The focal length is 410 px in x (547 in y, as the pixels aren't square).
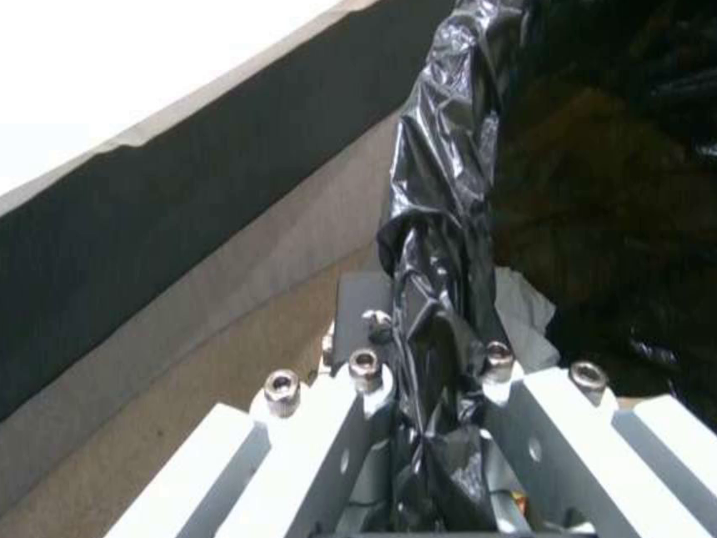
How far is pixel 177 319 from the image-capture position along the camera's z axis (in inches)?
19.82

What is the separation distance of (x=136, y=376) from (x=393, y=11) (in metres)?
0.434

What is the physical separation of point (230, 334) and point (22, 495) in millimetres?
255

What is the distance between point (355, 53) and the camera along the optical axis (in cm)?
41.6

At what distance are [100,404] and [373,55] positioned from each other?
0.430m

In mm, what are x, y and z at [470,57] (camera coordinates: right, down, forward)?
(31, -43, 113)

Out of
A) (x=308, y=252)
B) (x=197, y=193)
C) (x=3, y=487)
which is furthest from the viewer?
(x=308, y=252)

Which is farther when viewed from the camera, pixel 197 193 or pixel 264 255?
pixel 264 255

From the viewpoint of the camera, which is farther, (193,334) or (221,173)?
(193,334)

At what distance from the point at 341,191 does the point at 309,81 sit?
19.8cm

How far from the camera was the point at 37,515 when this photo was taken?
436 millimetres

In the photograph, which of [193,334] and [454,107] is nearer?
[454,107]

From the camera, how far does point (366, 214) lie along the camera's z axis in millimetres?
616

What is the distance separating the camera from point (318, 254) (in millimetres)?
602

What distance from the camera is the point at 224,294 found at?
53.4 centimetres

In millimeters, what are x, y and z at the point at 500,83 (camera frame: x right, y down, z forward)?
(42, -41, 121)

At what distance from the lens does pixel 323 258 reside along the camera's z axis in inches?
24.04

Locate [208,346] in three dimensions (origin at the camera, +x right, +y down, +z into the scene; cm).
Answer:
(-20.1, 7.8, 54.8)

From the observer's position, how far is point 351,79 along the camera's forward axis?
0.430m

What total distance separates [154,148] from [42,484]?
0.367 metres

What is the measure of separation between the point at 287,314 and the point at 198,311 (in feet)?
0.394

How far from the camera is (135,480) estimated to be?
18.11 inches

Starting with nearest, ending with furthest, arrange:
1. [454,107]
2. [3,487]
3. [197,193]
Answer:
[454,107] → [197,193] → [3,487]
